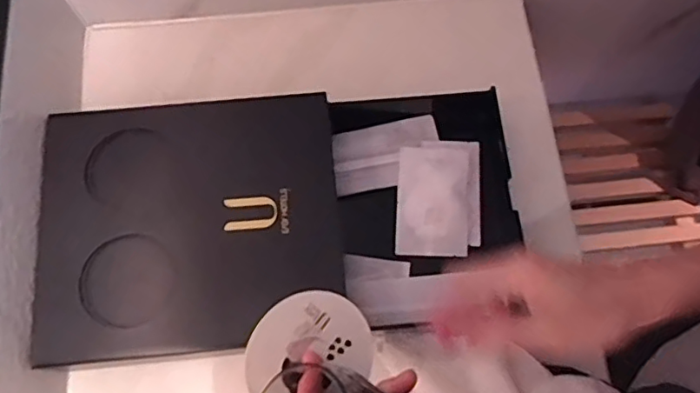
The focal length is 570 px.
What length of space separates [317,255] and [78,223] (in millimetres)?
210

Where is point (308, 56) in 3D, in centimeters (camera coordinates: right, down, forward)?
(-4.8, -16.4, 66.3)

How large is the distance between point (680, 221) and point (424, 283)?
60.0cm

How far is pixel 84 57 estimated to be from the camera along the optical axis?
2.038 ft

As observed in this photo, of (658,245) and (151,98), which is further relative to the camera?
(658,245)

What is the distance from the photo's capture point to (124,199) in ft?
1.646

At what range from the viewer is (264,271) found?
20.20 inches

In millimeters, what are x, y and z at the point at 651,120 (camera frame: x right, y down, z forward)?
(516, -130, 972)

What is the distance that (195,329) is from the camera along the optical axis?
48.4 cm

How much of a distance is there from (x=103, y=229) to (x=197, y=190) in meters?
0.085

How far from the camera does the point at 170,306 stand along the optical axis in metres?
0.484

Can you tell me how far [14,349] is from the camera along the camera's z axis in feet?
1.496

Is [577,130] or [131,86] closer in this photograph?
[131,86]

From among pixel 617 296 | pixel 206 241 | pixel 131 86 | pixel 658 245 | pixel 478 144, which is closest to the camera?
pixel 617 296

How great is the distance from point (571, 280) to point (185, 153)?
13.57 inches

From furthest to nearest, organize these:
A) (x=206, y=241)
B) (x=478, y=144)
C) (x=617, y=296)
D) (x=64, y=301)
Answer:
(x=478, y=144) > (x=206, y=241) > (x=64, y=301) > (x=617, y=296)

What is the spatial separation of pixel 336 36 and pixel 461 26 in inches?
5.66

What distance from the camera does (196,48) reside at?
639 millimetres

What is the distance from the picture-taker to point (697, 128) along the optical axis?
79.8cm

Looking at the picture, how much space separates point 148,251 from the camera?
493mm

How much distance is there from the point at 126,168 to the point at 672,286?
0.436 metres

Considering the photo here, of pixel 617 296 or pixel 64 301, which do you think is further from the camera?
pixel 64 301

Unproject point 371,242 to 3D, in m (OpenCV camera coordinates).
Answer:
(0.020, 0.043, 0.542)
